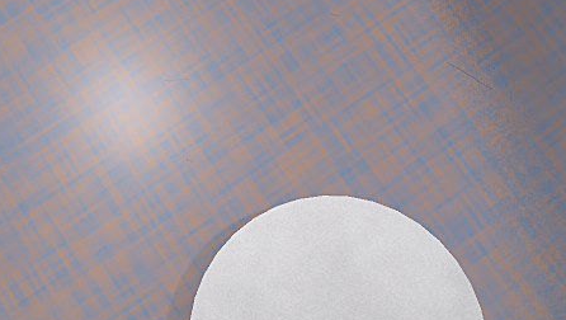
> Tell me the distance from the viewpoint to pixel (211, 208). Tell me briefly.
Roughly 18.2 cm.
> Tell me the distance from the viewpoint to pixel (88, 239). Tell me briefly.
Roughly 17.2 cm.
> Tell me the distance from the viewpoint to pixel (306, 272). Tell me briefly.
Roughly 17.9 cm.
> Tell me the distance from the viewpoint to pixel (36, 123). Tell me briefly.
Roughly 17.8 cm.
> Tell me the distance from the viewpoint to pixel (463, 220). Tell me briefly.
Roughly 19.7 cm.
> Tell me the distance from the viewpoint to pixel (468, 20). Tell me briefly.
Roughly 21.5 cm.
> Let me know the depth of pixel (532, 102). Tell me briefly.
Pixel (532, 102) sits about 21.2 cm away.
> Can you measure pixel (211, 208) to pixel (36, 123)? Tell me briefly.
Best guess: 7.3 cm.
